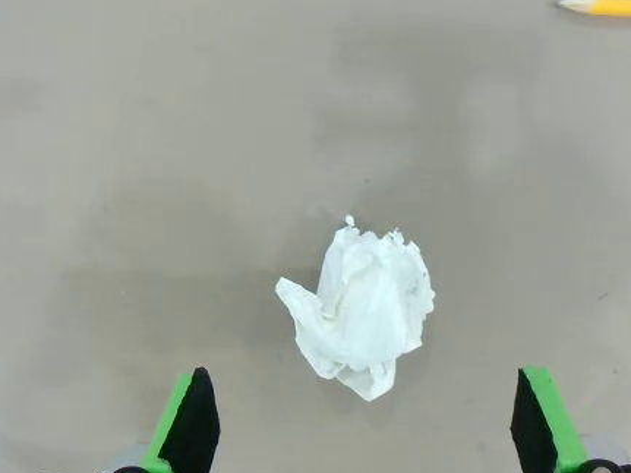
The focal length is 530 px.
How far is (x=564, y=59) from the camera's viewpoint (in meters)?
0.184

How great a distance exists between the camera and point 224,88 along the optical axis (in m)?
0.207

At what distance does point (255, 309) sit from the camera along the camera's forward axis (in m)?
0.223

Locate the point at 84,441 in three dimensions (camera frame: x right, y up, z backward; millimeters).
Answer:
(-126, -108, -253)

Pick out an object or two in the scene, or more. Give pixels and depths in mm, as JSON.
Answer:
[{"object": "ball", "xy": [362, 309], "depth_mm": 179}]

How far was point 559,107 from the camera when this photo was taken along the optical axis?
18.8 cm

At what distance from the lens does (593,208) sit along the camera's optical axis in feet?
0.635

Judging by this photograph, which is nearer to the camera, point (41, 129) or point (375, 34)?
point (375, 34)

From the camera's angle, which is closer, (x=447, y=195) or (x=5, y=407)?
(x=447, y=195)

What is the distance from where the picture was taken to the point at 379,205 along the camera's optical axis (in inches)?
8.13

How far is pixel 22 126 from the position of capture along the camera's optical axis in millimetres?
224

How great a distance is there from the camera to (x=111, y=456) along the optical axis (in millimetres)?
252

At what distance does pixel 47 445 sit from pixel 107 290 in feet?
0.366

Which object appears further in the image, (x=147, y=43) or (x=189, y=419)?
(x=147, y=43)

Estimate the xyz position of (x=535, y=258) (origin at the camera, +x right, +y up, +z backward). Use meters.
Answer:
(0.088, -0.009, -0.201)

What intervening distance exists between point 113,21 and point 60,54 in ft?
0.101

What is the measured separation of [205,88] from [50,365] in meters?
0.160

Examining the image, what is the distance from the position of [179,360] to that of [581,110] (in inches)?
7.97
